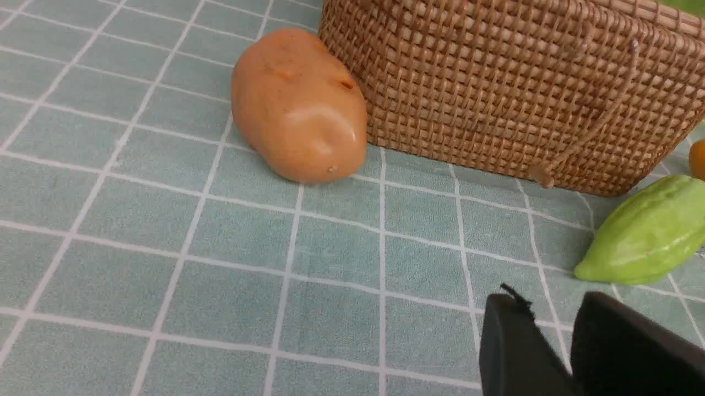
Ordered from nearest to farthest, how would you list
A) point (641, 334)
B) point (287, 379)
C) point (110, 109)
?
point (641, 334) → point (287, 379) → point (110, 109)

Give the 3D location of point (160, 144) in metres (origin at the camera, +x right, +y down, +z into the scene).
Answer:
(-0.111, -0.034, 0.283)

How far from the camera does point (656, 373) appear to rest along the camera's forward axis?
86mm

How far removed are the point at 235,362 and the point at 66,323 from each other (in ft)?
0.223

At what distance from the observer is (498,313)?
10.5 centimetres

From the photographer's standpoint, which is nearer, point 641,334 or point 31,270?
point 641,334

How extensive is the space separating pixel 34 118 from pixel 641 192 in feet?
1.200

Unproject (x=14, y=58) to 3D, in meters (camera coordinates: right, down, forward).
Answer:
(-0.204, -0.087, 0.296)

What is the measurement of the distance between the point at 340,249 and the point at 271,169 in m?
0.067

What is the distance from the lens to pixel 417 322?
250mm

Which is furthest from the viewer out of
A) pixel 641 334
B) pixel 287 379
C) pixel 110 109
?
pixel 110 109

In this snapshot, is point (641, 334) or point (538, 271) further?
point (538, 271)

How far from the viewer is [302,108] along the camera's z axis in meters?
0.261

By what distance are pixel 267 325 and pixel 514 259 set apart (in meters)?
0.160

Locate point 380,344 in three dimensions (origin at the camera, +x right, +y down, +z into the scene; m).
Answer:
(0.011, 0.066, 0.234)

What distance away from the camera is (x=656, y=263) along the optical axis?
29.1 centimetres

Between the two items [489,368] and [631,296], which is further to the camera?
[631,296]

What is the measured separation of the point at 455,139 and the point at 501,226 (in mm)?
64

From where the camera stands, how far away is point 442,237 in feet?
0.979

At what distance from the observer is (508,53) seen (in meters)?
0.268

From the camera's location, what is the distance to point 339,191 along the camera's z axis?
299 millimetres

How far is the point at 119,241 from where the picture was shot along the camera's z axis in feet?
0.758

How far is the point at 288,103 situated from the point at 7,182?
138mm
